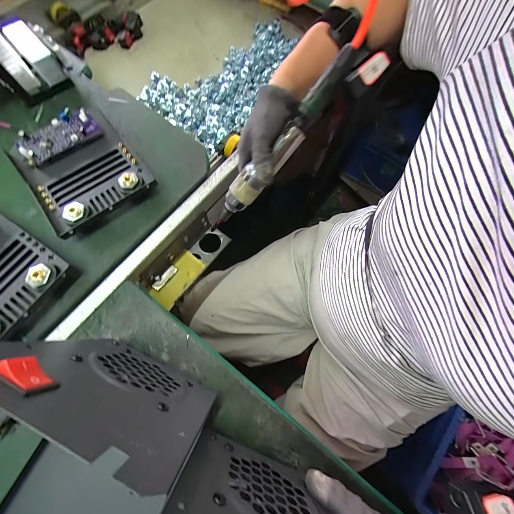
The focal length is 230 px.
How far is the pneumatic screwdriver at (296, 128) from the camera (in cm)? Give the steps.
Edges: (356, 55), (213, 229)
Physical size across the view ~ 31.3 cm
Size in the image = sqrt((356 - 213)**2 + (229 - 55)**2) = 225 px
Depth = focal length * physical size / size in the image = 230 * 31.3 / 225 = 32.0 cm
